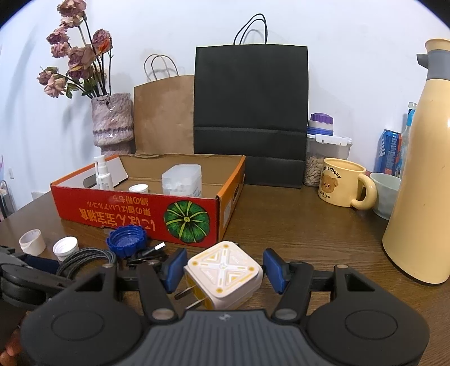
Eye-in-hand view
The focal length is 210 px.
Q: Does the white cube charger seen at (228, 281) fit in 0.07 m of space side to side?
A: Yes.
